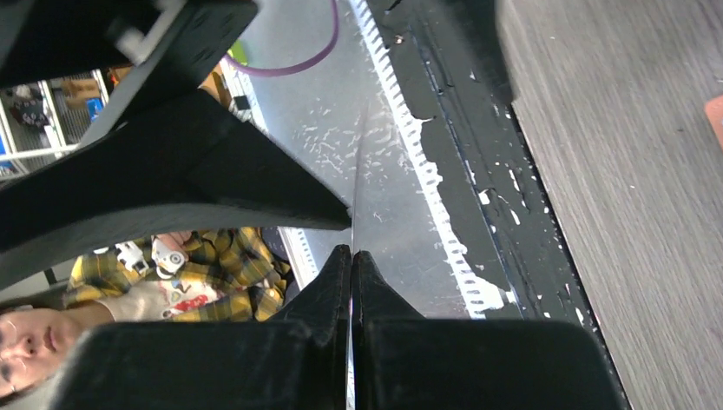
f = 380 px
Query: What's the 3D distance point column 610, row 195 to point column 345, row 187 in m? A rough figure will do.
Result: 0.34
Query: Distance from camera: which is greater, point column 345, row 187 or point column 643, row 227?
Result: point column 345, row 187
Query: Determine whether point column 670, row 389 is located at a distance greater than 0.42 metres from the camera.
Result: no
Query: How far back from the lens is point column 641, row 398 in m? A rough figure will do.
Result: 0.28
